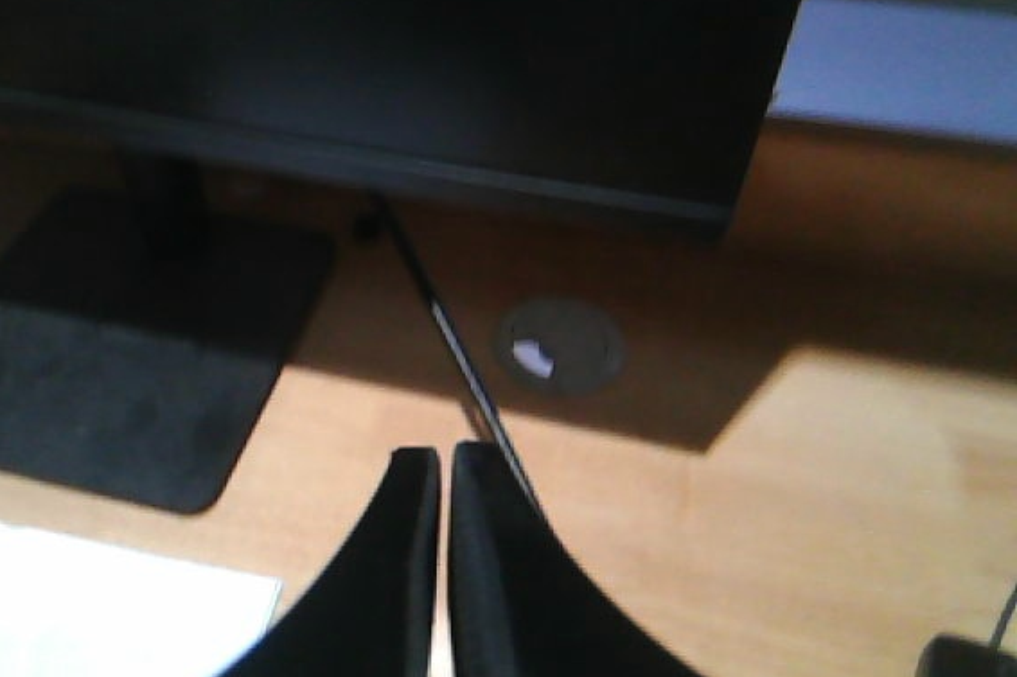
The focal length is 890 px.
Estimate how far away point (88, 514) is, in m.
0.388
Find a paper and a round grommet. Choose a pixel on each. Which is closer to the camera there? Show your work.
Paper: pixel (27, 624), depth ≈ 35.0 cm
Round grommet: pixel (557, 343), depth ≈ 46.6 cm
Comparison: 35.0 < 46.6
Closer: paper
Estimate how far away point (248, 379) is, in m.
0.437
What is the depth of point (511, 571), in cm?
8.2
